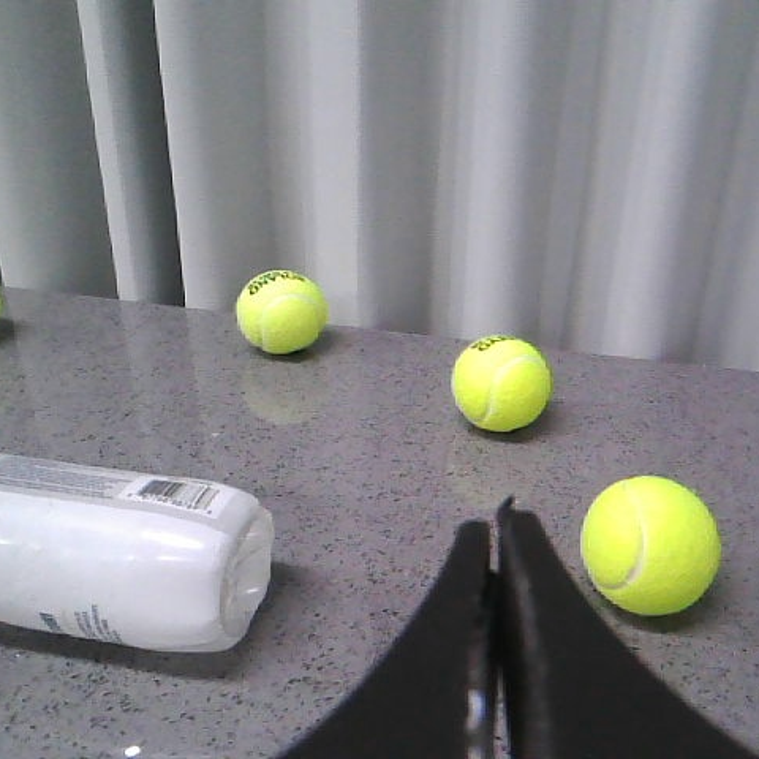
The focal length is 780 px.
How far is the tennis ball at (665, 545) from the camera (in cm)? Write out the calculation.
Physical span ≈ 6.5 cm
Edge pixels: (581, 545), (720, 545)
Apparent span = 720 − 581 = 139 px
Distance from the camera = focal length × physical span / apparent span = 780 × 6.5 / 139 = 36.5 cm
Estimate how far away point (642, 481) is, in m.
0.382
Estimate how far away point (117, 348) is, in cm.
61.2
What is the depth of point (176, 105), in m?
0.624
